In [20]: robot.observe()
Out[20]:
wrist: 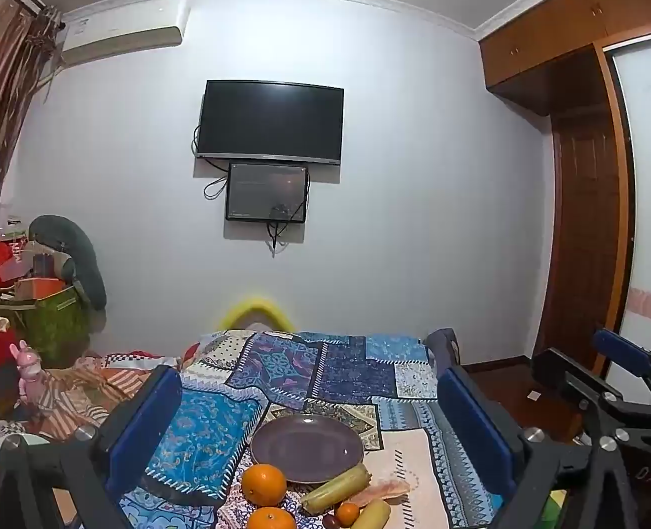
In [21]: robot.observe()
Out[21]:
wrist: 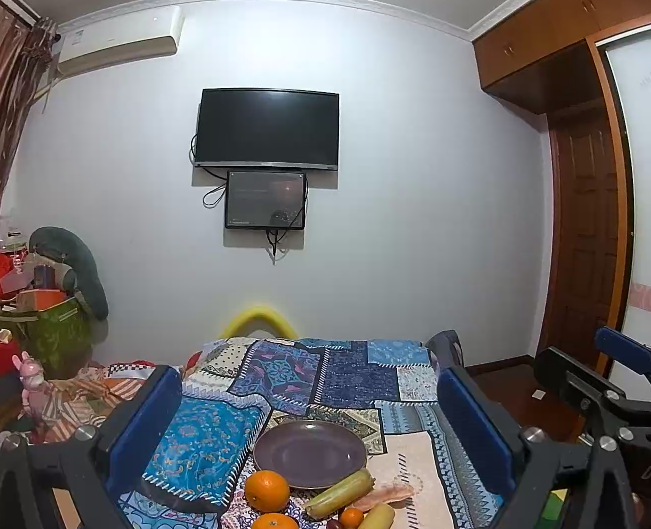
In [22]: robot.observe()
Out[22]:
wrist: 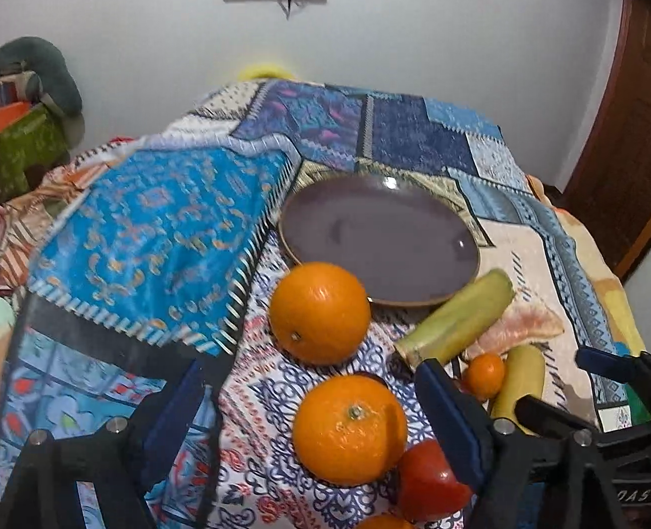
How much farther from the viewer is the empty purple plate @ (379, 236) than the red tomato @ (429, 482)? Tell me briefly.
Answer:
Estimated 7.2 inches.
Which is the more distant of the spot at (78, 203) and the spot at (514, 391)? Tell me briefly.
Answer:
I think the spot at (78, 203).
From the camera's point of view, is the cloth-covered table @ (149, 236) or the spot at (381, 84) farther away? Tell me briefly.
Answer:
My answer is the spot at (381, 84).
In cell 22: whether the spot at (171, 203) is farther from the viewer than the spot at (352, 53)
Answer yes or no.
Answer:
No
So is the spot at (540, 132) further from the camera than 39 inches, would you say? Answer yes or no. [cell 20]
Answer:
Yes
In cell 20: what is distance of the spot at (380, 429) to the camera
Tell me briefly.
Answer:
The depth is 21.7 inches.
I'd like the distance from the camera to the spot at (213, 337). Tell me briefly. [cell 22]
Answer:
About 7.8 inches.
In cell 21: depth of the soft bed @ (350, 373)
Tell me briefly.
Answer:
Depth: 31.0 inches.
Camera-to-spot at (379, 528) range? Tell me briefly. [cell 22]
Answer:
Roughly 4.3 inches.
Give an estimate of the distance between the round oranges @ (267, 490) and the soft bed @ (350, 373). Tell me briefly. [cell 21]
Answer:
Best guess: 19.1 inches.
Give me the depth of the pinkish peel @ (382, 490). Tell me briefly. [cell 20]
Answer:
The depth is 13.9 inches.
